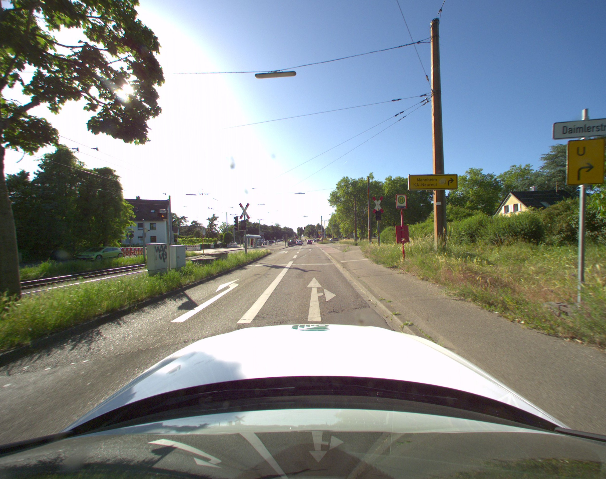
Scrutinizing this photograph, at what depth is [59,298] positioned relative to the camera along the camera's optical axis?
14.2ft

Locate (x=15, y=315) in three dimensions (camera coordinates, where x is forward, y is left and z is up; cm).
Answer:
(368, 475, -124)

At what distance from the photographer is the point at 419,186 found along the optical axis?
9.02 m

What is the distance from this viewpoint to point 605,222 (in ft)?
34.2

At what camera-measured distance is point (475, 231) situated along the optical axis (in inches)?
519

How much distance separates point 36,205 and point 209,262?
2345cm

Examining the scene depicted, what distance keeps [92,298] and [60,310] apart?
0.51 meters

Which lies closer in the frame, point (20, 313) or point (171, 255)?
point (20, 313)

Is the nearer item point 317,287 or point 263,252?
point 317,287

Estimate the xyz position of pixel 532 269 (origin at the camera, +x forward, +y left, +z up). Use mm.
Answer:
(5143, -5096, -695)

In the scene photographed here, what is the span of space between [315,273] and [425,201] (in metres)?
66.4

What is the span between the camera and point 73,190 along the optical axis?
2526 centimetres

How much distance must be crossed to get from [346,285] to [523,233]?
32.1 ft

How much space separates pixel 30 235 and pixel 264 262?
2155 cm

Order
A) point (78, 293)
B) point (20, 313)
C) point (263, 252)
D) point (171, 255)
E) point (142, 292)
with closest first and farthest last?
point (20, 313)
point (78, 293)
point (142, 292)
point (171, 255)
point (263, 252)

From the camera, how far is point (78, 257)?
21395 millimetres

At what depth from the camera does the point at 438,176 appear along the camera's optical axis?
9003 mm

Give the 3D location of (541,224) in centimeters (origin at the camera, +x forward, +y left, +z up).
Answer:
(1287, -1330, 75)

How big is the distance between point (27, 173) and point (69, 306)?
100ft

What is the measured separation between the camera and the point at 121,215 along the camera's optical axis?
1155 inches

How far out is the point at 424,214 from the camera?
194ft

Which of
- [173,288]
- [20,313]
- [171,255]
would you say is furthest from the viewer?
[171,255]
